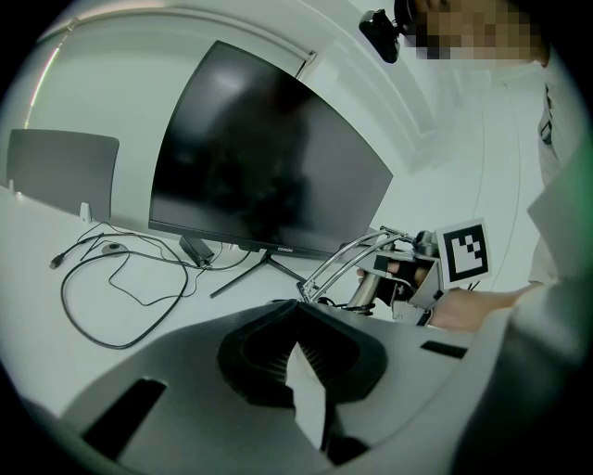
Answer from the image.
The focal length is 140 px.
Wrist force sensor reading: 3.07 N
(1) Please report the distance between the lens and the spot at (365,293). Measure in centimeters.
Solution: approximately 18.1 cm
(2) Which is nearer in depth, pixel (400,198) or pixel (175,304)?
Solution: pixel (175,304)
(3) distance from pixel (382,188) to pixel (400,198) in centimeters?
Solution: approximately 67.8 cm
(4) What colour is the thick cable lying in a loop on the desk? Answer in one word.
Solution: Black
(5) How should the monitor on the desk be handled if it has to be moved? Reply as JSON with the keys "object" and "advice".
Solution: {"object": "monitor", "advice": "Hold it by the frame or stand, avoid pressing on the screen, and check that no cables are attached before lifting."}
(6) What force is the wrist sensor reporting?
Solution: The wrist sensor is reporting a force of 3.07 N.
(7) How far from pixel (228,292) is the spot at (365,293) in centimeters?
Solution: approximately 26.7 cm
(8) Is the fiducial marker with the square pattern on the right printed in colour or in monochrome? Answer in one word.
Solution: Monochrome
